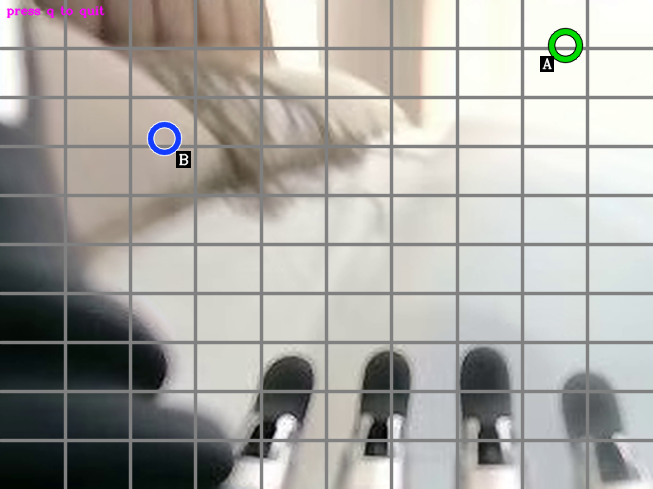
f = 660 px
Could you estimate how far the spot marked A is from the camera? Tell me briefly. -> Looks like 10.1 feet.
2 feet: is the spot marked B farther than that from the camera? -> Yes
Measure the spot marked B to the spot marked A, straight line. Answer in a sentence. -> They're about 9.1 feet apart.
